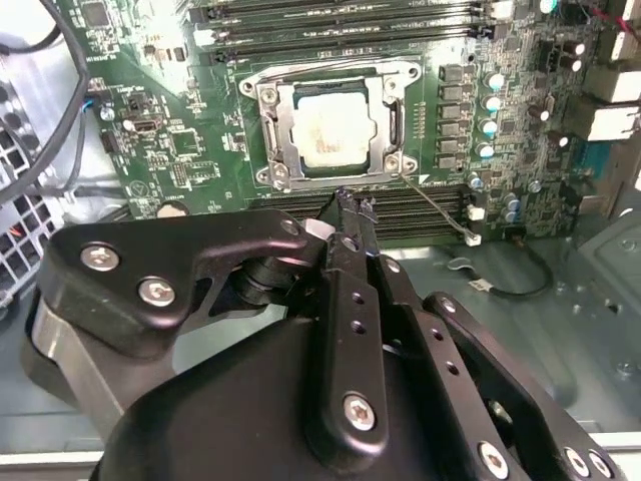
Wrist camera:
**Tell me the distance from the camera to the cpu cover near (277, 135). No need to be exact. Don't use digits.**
Two hundred thirty-seven millimetres

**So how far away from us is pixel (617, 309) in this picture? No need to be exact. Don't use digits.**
One hundred ninety-six millimetres

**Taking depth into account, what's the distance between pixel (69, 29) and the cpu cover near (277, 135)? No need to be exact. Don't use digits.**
One hundred twenty-one millimetres

